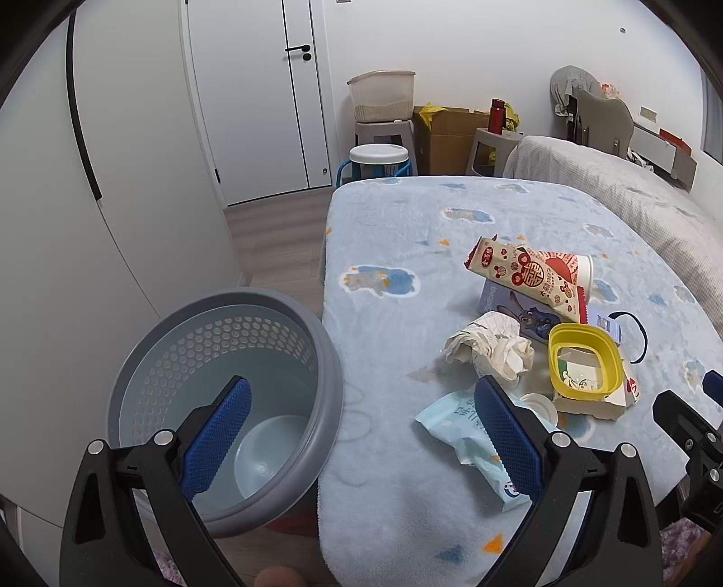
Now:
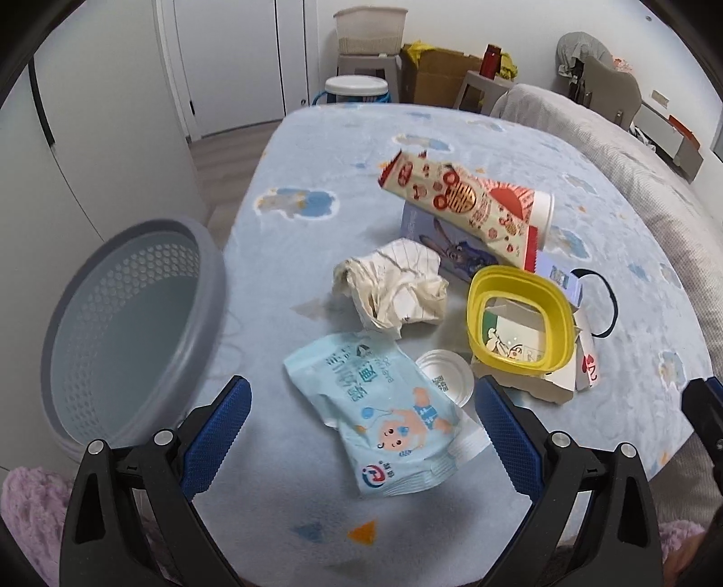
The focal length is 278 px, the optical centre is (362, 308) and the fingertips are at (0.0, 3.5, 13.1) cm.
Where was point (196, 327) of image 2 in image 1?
[325, 399]
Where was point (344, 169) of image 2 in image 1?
[411, 247]
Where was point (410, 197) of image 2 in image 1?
[492, 276]
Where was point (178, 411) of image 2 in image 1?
[315, 473]
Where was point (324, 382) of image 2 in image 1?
[463, 428]
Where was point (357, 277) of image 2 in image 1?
[480, 346]
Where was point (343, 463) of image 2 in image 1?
[474, 492]
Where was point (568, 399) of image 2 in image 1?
[620, 415]
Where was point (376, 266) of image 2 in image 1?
[485, 336]
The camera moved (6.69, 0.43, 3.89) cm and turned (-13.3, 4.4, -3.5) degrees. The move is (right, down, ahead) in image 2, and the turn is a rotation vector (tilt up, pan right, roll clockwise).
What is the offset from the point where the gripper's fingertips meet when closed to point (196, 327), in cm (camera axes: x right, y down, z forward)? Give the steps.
In image 1: (325, 399)
Lens distortion: too large to triangulate
Depth: about 16.0 cm
Right of the camera: about -11.0 cm
Down from the camera: about 1.2 cm
Offset = (right, down, depth) - fingertips = (-11.0, 1.2, 16.0) - (0.0, 3.5, 13.1) = (-11.0, -2.3, 2.9) cm
Would the fingertips close on that exact spot? no
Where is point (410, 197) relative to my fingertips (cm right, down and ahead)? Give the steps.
In image 1: (492, 276)
Lens distortion: too large to triangulate
Depth: about 18.5 cm
Right of the camera: about 3.4 cm
Down from the camera: about -7.9 cm
Offset = (right, down, depth) - fingertips = (3.4, -7.9, 18.5) - (0.0, 3.5, 13.1) = (3.4, -11.4, 5.4) cm
Would the fingertips close on that exact spot? no
